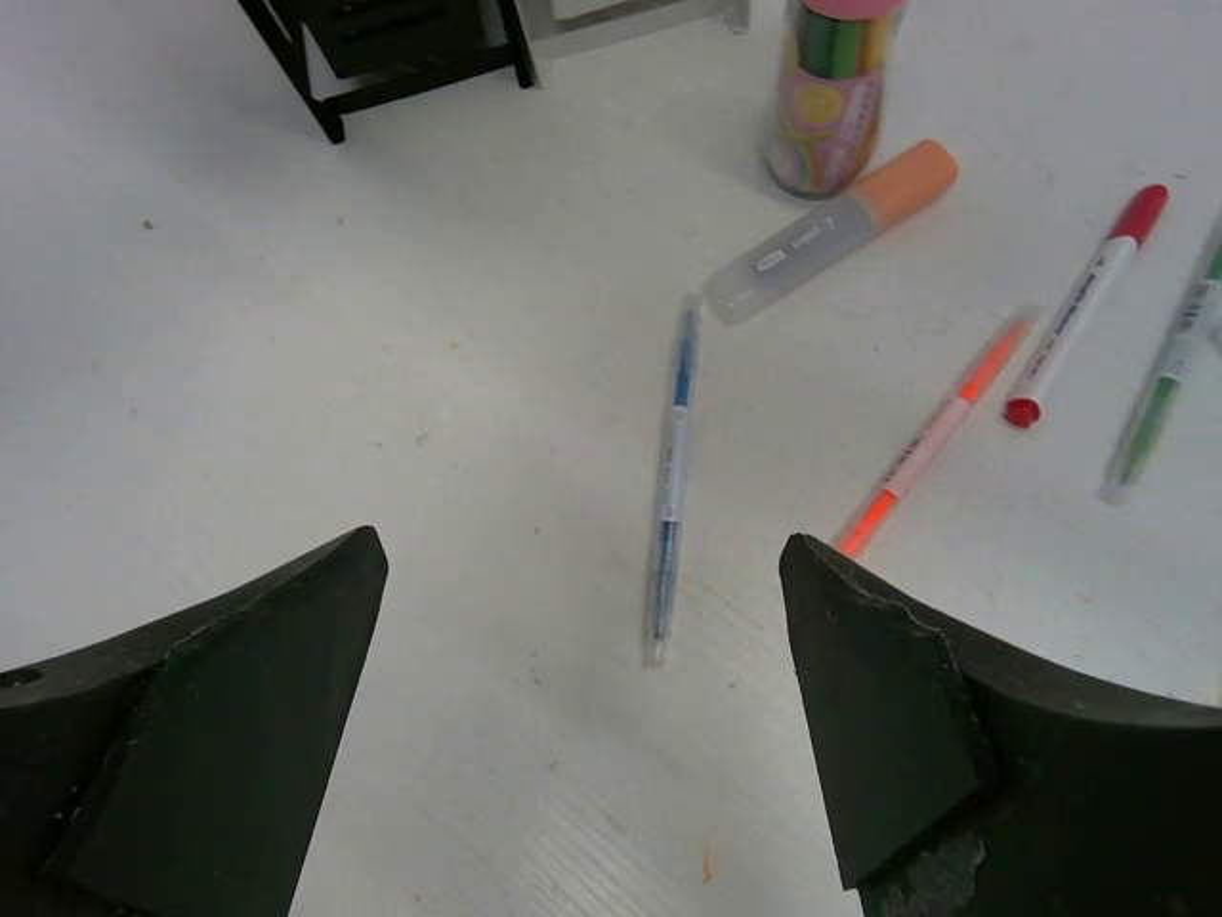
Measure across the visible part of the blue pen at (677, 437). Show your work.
Real span ≈ 15.6 cm
Edges: (656, 664), (691, 297)
Span in the image = √((691 − 656)² + (664 − 297)²) = 369 px
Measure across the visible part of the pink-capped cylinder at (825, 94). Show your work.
Real span ≈ 4.2 cm
Edges: (778, 86), (883, 104)
Span in the image = √((883 − 778)² + (104 − 86)²) = 107 px
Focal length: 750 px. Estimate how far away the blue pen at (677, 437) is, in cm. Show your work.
Distance = focal length × real span / span in the image = 750 × 15.6 / 369 = 31.7 cm
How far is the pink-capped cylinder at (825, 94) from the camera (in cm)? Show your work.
Distance = focal length × real span / span in the image = 750 × 4.2 / 107 = 29.4 cm
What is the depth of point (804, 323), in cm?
31.7
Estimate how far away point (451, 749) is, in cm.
28.0
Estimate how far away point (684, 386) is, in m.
0.31
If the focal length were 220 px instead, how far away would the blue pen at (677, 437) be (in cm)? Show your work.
Distance = focal length × real span / span in the image = 220 × 15.6 / 369 = 9.3 cm
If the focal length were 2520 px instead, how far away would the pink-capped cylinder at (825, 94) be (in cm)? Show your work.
Distance = focal length × real span / span in the image = 2520 × 4.2 / 107 = 98.9 cm
